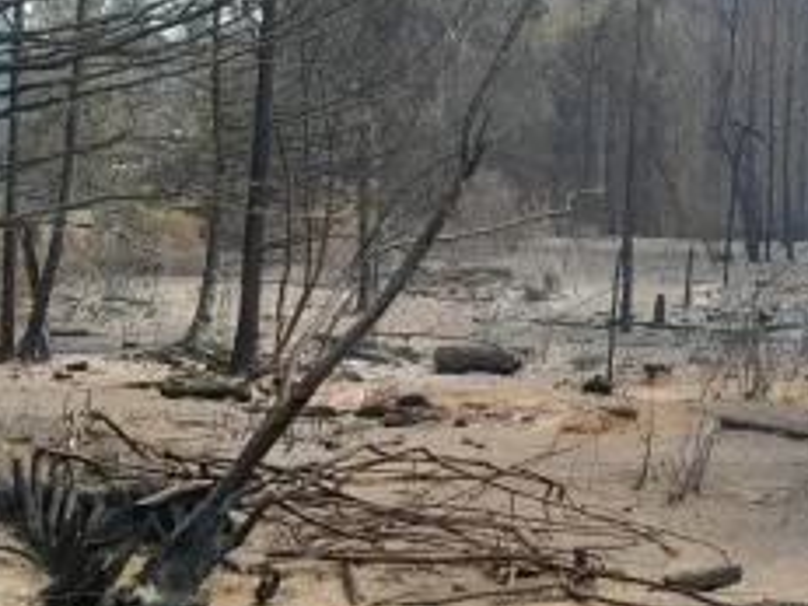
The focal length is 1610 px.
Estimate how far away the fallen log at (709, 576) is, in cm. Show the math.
Endpoints: (665, 584), (743, 570)
Actual span ≈ 32.8 cm
Span in the image = √((743 − 665)² + (584 − 570)²) = 79 px
Depth = focal length × actual span / span in the image = 1610 × 32.8 / 79 = 668.5 cm
